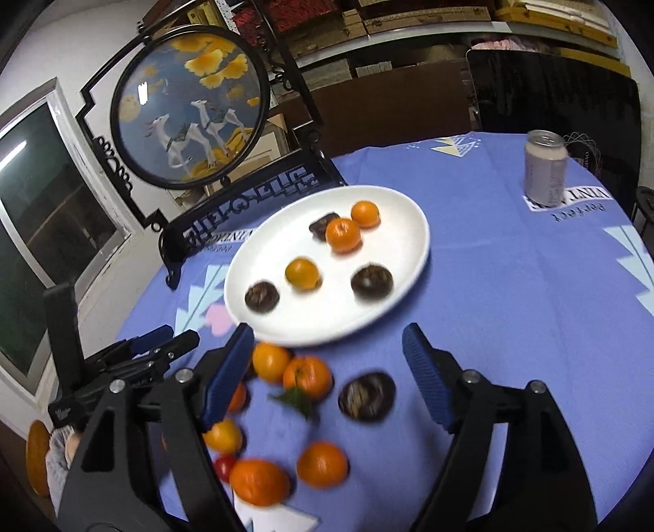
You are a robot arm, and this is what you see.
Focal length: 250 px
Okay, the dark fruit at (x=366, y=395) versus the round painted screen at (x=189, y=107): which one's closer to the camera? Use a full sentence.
Between the dark fruit at (x=366, y=395) and the round painted screen at (x=189, y=107), the one that comes first in depth is the dark fruit.
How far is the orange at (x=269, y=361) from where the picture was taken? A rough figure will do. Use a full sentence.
The photo places the orange at (x=269, y=361) at a depth of 203 millimeters.
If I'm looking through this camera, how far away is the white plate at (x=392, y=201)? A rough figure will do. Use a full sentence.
In camera coordinates, the white plate at (x=392, y=201) has a depth of 314 millimeters.
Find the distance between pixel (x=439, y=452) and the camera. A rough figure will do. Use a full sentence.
Along the camera's viewing axis, pixel (x=439, y=452) is 126 millimeters out.
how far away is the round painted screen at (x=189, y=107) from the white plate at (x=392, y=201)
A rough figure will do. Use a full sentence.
A string stretched from the white plate at (x=392, y=201) to the round painted screen at (x=189, y=107) would measure 362 millimeters.
